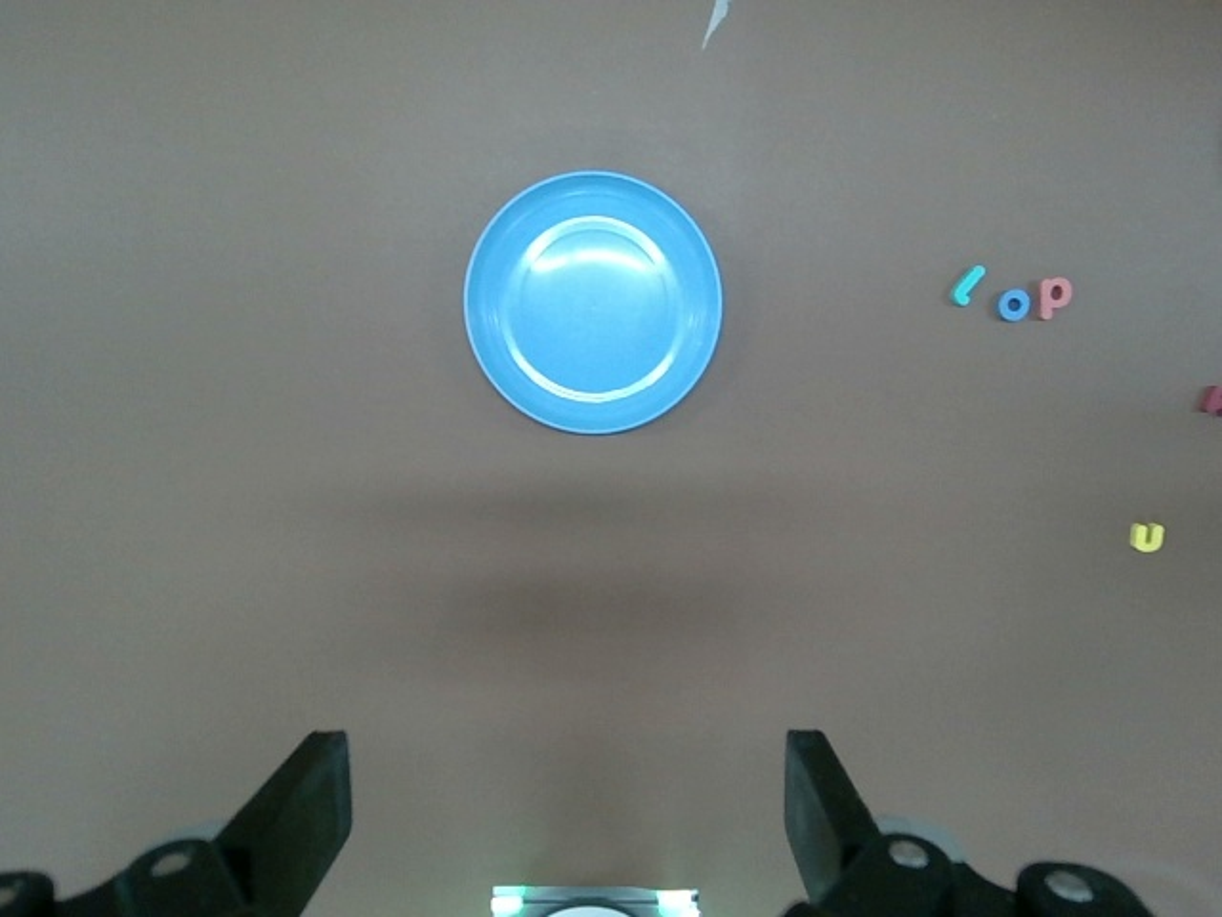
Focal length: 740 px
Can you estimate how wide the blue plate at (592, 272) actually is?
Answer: My estimate is 195 mm.
